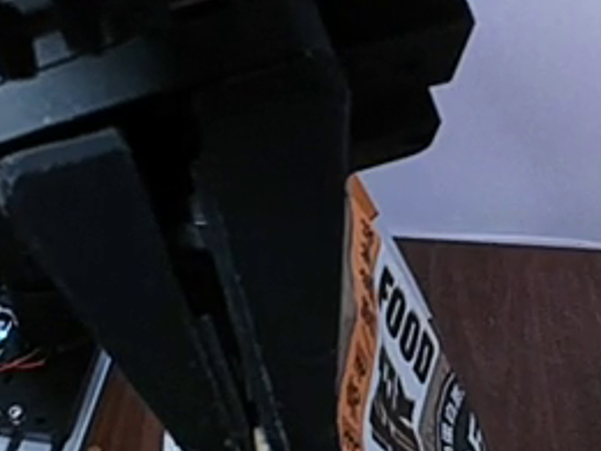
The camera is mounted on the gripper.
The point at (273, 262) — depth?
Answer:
About 103 mm.
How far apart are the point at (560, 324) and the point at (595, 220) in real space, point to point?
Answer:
About 168 mm.
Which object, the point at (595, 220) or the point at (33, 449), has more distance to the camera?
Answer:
The point at (595, 220).
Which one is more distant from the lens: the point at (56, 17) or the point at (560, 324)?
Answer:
The point at (560, 324).
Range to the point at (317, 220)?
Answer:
About 102 mm.
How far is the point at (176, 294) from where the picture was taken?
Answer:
About 103 mm.
